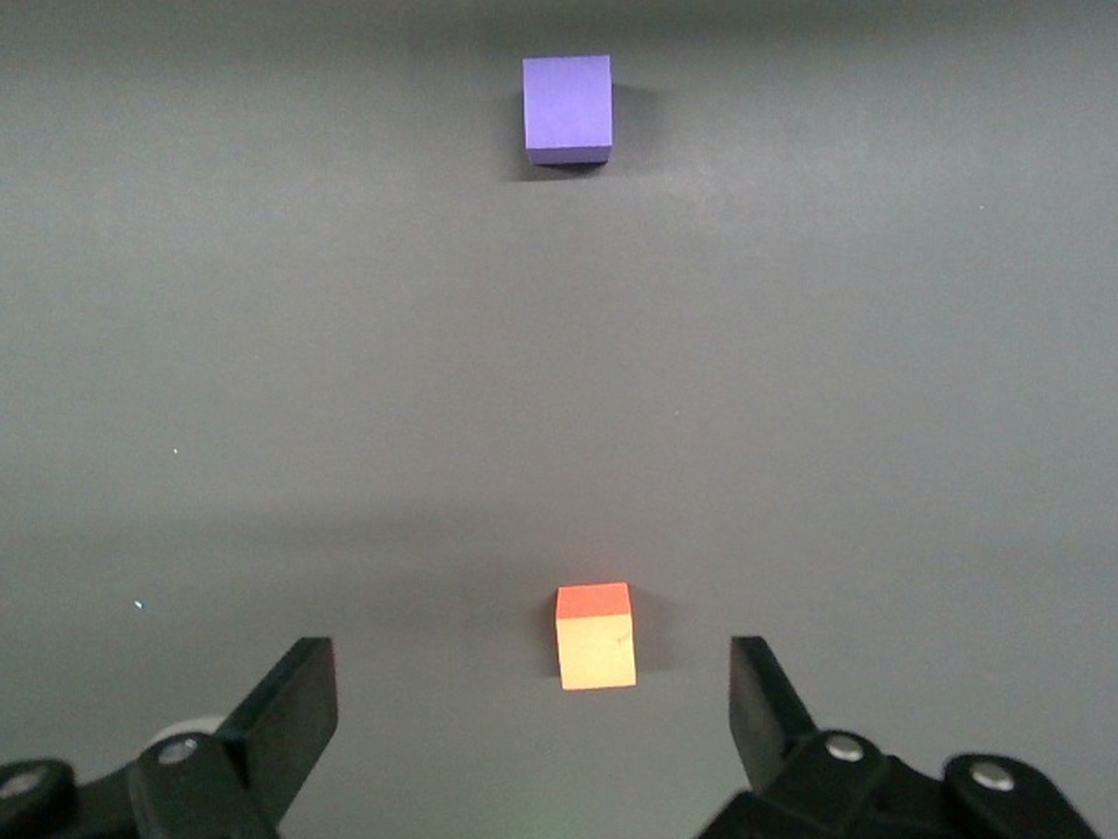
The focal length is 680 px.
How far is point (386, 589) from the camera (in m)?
0.600
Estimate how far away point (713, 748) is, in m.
0.622
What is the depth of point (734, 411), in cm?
56.4
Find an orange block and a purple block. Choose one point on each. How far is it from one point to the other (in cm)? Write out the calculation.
Orange block: at (594, 638), depth ≈ 55.0 cm
Purple block: at (570, 109), depth ≈ 47.2 cm
Offset in the image plane ≈ 39.6 cm
Depth offset = 55.0 − 47.2 = 7.8 cm
Straight-line distance = √(offset in the image plane² + depth offset²) = √(39.6² + 7.8²) = 40.4 cm
